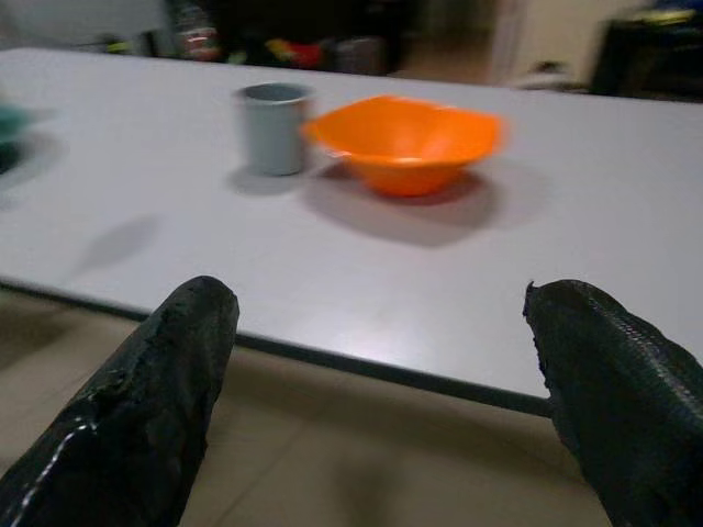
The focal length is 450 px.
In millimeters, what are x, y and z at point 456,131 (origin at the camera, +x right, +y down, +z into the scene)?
(113, -138, 481)

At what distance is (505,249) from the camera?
369 millimetres

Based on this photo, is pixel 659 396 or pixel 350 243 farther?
pixel 350 243

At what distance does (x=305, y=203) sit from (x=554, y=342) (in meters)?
0.362

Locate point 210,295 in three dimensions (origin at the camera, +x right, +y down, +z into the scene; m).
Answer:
(-0.029, 0.008, 0.089)

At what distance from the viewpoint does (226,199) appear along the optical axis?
1.443 feet

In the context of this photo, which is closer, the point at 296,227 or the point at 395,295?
the point at 395,295

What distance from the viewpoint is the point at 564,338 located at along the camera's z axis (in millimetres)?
85

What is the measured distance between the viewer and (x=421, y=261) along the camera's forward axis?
357mm

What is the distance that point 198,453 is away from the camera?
7.7 centimetres

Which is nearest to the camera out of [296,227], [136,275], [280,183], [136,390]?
[136,390]

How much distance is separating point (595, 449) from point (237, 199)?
0.407 metres

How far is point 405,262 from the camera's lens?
356 mm

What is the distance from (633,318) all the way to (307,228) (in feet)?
1.102

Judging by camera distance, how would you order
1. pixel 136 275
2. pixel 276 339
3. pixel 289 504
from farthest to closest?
pixel 289 504
pixel 136 275
pixel 276 339

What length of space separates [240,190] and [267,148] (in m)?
0.051

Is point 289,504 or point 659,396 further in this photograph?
point 289,504

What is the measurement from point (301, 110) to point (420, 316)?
9.88 inches

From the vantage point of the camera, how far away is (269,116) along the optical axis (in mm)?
434

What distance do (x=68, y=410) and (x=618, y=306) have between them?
0.287ft

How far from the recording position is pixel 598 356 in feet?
0.243

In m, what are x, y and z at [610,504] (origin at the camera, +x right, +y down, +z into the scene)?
(0.041, 0.039, 0.071)

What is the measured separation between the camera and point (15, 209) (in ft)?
1.383
